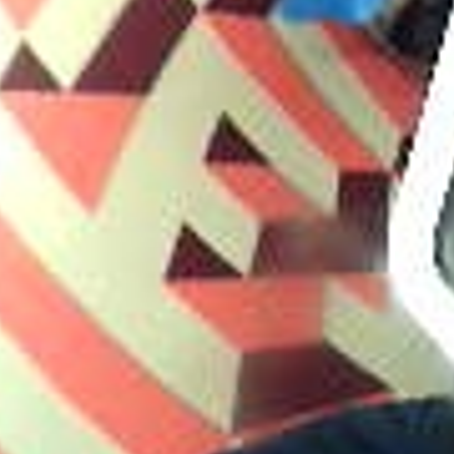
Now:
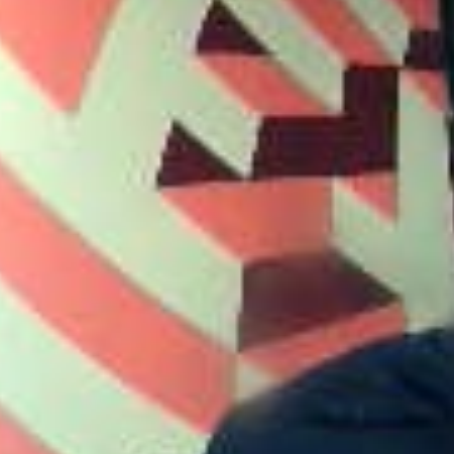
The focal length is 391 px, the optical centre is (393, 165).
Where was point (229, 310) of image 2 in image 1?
[227, 395]
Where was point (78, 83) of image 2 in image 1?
[99, 184]
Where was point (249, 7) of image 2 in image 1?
[253, 122]
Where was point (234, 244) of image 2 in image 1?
[234, 335]
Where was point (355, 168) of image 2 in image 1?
[347, 267]
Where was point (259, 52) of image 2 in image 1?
[261, 163]
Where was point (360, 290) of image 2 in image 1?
[350, 378]
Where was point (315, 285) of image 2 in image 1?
[307, 372]
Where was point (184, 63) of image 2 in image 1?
[194, 171]
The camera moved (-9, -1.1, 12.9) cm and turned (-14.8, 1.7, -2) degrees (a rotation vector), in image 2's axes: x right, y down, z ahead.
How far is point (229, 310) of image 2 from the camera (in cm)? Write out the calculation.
Match in image 1: (227, 395)
Lens distortion: too large to triangulate
Estimated depth ≈ 95.5 cm
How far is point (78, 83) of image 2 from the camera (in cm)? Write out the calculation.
Match in image 1: (99, 184)
Lens distortion: too large to triangulate
Estimated depth ≈ 94.4 cm
